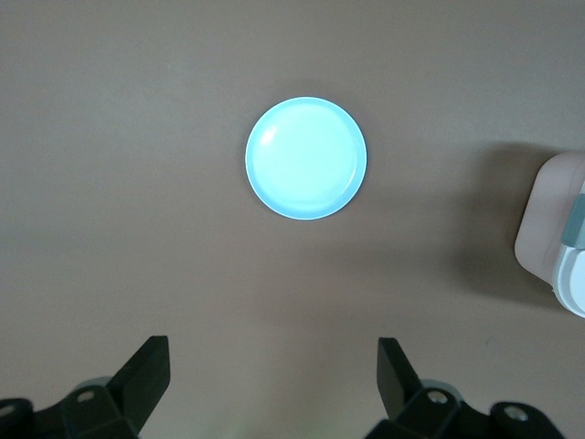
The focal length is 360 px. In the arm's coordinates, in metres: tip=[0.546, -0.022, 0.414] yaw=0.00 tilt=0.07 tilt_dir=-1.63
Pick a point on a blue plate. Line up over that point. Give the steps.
Blue plate: pixel (305, 151)
Spot straight below the gripper: (290, 221)
Gap right in the picture: about 0.027 m
Gap up in the picture: about 0.111 m
Picture right, in the arm's axes = (cos(yaw), sin(yaw)) = (cos(0.00), sin(0.00)) = (1.000, 0.000)
Picture up, in the arm's axes = (-sin(yaw), cos(yaw)) = (0.000, 1.000)
Move = gap right * picture right + gap up * picture up = 0.027 * (1.000, 0.000) + 0.111 * (0.000, 1.000) = (0.027, 0.111) m
Goal = tip + move = (0.546, -0.022) + (0.027, 0.111) = (0.573, 0.089) m
Distance to move = sqrt(0.027^2 + 0.111^2) = 0.114 m
Lined up before moving (within 0.02 m)? 0.114 >= 0.02, so no
